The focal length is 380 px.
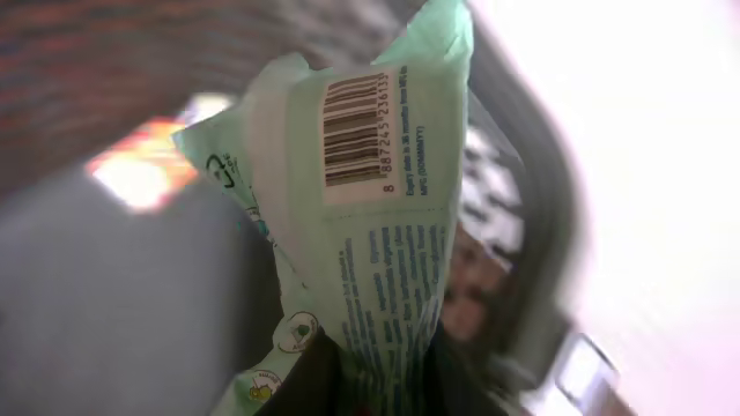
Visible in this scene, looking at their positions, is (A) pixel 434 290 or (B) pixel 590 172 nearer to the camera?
(A) pixel 434 290

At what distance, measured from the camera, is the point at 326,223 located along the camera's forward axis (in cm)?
7.6

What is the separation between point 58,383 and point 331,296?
1.006 feet

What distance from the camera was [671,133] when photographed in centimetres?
34.4

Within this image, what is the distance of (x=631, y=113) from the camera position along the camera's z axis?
35.3cm

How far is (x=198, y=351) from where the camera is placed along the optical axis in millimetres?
318

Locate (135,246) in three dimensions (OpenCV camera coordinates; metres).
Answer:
(-0.197, 0.032, 0.310)

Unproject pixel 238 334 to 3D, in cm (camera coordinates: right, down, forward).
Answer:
(-12.1, 11.4, 33.8)

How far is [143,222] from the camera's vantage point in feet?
1.043

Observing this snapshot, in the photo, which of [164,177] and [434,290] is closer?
[434,290]

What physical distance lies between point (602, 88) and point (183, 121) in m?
0.389

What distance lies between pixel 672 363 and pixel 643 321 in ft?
0.297

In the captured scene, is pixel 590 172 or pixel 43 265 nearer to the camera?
pixel 43 265

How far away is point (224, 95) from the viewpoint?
340 mm

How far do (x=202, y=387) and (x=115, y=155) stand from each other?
21.0cm

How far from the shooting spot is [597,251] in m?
0.475

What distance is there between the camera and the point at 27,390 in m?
0.257

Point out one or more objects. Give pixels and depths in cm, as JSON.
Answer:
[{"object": "green packet", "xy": [370, 208], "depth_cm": 7.5}]
